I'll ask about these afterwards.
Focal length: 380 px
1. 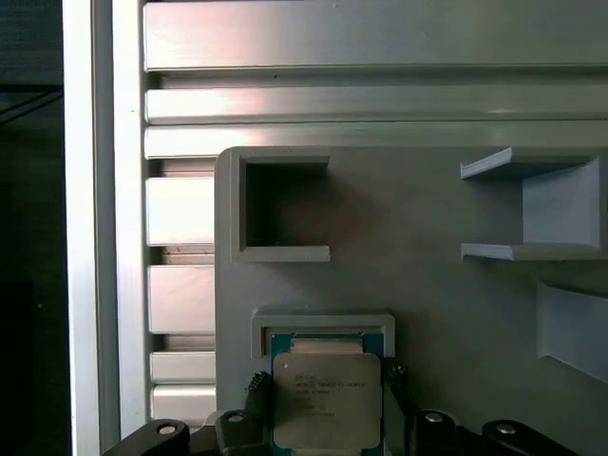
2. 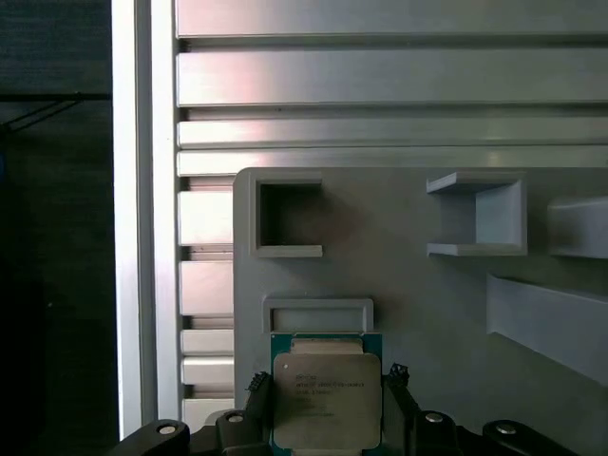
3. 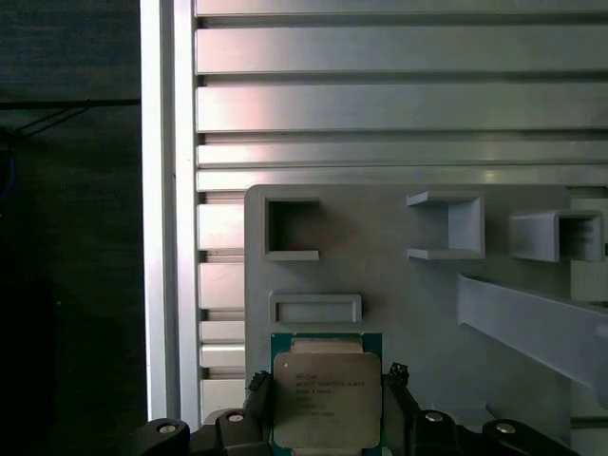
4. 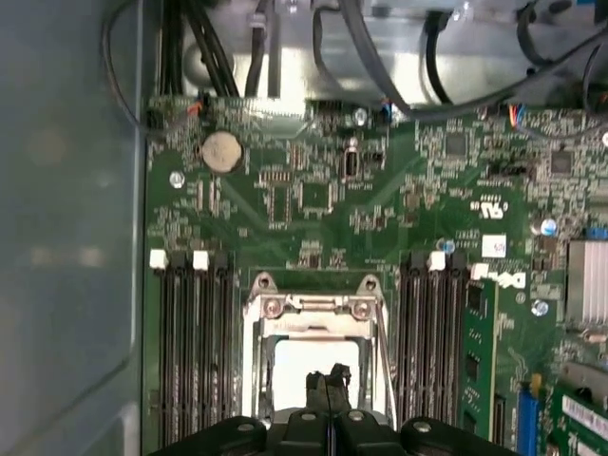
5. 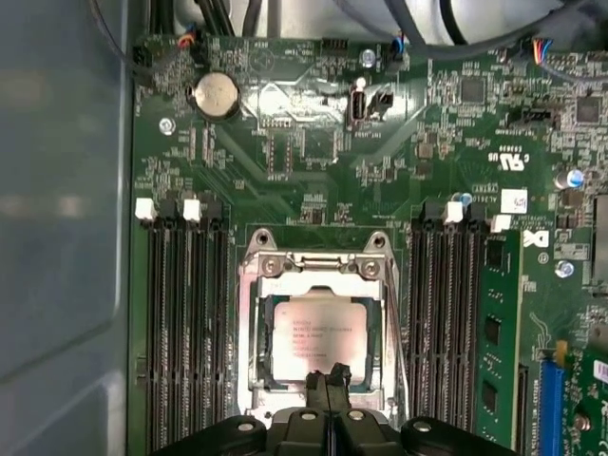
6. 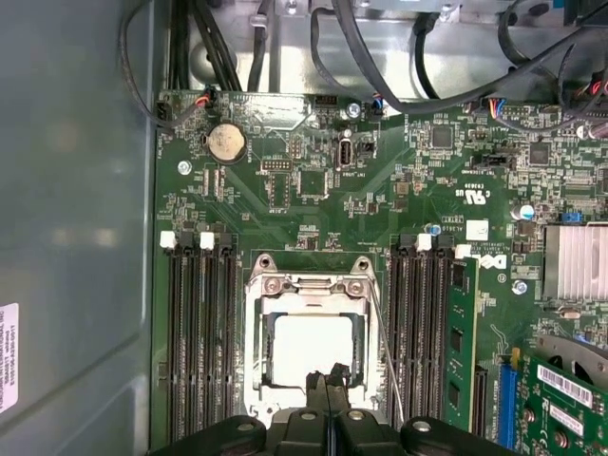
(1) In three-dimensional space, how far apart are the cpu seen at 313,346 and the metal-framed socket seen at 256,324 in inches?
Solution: It comes to 1.3 inches.
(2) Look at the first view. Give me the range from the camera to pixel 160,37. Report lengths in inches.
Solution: Pixel 160,37 sits about 6.7 inches away.
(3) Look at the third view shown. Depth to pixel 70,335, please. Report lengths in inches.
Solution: Its depth is about 41.3 inches.
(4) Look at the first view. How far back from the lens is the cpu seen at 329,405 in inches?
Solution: The camera is 5.8 inches from the cpu seen at 329,405.
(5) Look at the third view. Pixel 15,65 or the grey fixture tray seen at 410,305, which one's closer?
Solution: The grey fixture tray seen at 410,305, it seems.
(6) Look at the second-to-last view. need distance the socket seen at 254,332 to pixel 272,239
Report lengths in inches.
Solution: It comes to 1.8 inches.
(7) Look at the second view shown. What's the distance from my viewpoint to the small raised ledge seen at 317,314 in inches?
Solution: Estimated at 7.8 inches.
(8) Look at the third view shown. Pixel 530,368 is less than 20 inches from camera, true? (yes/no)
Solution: Yes
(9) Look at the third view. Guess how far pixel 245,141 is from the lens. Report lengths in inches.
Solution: Roughly 10.0 inches.
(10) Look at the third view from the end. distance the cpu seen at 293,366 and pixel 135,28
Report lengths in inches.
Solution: My estimate is 7.3 inches.
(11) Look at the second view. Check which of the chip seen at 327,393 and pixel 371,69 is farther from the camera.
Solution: The farther one is pixel 371,69.
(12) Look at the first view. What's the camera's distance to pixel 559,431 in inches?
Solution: Roughly 6.5 inches.
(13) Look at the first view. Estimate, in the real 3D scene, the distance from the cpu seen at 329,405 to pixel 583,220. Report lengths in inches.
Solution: Roughly 4.5 inches.
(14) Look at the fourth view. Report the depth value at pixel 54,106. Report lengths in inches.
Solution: The camera is 5.0 inches from pixel 54,106.
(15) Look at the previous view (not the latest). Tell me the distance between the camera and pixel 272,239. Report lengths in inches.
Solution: Close to 7.1 inches.
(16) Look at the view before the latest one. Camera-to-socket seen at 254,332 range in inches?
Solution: I'd estimate 7.1 inches.
